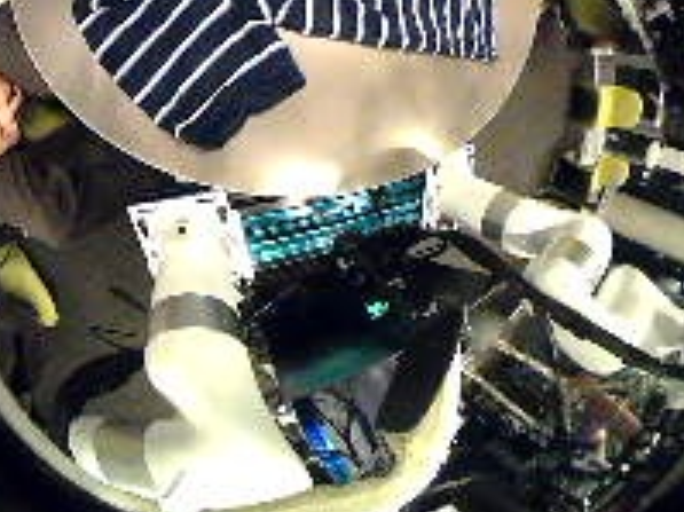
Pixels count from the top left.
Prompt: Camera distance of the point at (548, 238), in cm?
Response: 31.6 cm.

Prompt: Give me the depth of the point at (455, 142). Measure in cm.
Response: 35.7 cm.

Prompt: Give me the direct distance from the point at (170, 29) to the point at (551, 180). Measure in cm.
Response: 342.8 cm.

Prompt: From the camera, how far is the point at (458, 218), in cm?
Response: 44.8 cm.

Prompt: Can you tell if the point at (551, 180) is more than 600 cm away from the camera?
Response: No.

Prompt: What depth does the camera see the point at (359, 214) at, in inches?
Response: 17.2 in.

